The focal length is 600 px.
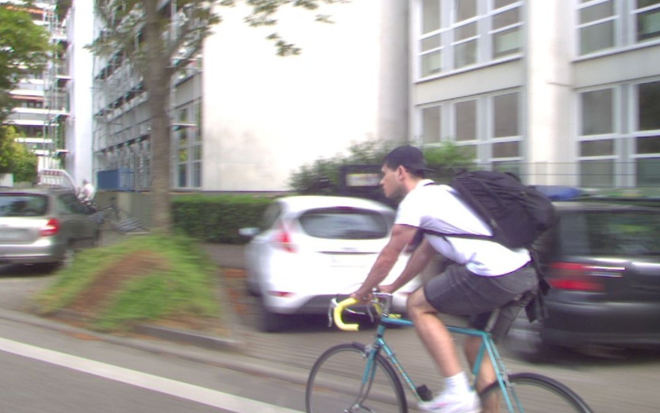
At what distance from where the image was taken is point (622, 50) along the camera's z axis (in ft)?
51.7

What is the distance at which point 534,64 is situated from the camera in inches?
646

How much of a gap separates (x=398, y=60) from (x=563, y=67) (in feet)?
24.0

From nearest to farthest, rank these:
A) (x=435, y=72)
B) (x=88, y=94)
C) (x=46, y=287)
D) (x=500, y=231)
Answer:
(x=500, y=231), (x=46, y=287), (x=435, y=72), (x=88, y=94)

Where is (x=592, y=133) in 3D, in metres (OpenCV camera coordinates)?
(7.81, -2.07, 17.39)

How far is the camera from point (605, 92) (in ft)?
58.6

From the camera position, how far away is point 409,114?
23.0 metres

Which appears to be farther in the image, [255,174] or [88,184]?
[88,184]

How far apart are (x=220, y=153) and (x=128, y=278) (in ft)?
42.2

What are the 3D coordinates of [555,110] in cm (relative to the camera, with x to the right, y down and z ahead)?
(645, -266, 1682)

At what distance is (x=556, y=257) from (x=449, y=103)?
57.8ft

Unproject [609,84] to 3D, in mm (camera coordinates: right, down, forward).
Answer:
(7731, -3222, 16111)

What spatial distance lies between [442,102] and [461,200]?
1786 cm

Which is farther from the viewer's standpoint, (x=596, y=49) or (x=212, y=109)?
(x=212, y=109)

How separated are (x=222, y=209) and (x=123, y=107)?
1734cm

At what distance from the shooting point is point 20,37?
20.2 m

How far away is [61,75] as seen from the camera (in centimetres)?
3504

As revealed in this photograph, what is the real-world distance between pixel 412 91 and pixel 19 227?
14.2 m

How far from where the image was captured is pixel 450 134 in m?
19.6

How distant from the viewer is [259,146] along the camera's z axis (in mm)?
20301

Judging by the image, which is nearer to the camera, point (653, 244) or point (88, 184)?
point (653, 244)

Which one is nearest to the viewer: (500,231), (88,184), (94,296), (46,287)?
(500,231)

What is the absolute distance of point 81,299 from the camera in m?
7.34
